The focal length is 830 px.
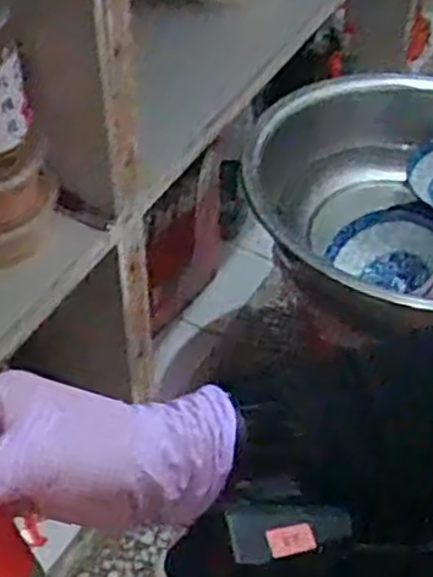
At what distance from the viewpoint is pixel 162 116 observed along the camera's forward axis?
105.2 cm

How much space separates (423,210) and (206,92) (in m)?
0.373

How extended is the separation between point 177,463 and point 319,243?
552 millimetres

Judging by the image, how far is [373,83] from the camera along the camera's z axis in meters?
0.907

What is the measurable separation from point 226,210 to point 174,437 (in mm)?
790

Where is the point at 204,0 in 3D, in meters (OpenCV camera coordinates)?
(-0.012, -0.316, 0.926)

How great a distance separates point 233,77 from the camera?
3.383 ft

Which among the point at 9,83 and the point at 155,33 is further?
the point at 155,33

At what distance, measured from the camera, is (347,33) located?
1.155 metres

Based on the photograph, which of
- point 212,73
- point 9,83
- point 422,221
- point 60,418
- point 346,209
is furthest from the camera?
point 212,73

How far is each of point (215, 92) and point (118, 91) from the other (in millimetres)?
448

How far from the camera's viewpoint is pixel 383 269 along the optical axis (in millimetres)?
810

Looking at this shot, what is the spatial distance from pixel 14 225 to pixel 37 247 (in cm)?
2.5

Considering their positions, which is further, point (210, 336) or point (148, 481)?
point (210, 336)

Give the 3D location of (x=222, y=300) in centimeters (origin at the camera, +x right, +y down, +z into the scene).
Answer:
(0.8, 1.6, 112.6)

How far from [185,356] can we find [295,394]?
155mm

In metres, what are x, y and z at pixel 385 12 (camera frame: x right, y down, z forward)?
(0.250, -0.405, 1.232)

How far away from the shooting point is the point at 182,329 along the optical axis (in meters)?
1.102

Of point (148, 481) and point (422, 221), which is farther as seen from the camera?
point (422, 221)

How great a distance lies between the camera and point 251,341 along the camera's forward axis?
1091mm

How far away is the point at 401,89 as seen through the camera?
0.921m

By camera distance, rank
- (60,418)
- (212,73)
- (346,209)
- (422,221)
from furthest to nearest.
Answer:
(212,73) > (346,209) > (422,221) > (60,418)

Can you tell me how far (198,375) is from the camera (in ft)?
3.506
